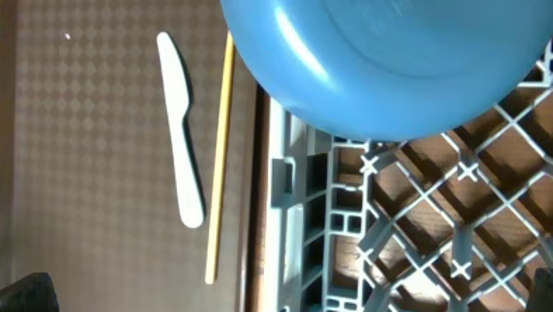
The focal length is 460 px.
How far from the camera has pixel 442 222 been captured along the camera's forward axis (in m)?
0.33

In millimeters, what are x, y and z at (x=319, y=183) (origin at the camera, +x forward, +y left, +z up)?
(338, -32, -20)

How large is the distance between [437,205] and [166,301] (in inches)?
10.22

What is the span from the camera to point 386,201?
342 millimetres

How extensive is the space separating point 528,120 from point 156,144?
303mm

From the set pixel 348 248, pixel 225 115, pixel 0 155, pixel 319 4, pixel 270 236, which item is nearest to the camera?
pixel 319 4

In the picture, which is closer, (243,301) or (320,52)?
(320,52)

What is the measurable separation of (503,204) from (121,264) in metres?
0.34

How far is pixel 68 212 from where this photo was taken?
466 mm

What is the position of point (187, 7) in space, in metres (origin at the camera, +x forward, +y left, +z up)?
(0.395, 0.077, 0.128)

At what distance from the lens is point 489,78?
0.756 feet

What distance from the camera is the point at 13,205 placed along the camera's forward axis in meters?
0.50

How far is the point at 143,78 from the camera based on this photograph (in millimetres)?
418

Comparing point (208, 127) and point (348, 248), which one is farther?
point (208, 127)

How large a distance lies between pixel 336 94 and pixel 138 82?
25.1 cm

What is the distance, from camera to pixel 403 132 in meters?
0.24

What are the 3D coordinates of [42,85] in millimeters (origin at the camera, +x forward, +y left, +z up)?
(468, 236, 72)

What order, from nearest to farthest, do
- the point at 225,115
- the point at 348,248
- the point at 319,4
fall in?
the point at 319,4 < the point at 348,248 < the point at 225,115

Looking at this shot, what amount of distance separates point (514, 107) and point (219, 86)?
0.746 feet

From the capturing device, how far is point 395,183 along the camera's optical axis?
33.8 cm

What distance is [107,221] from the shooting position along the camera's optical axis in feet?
1.46

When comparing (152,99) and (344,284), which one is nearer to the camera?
(344,284)

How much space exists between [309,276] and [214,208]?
106 millimetres
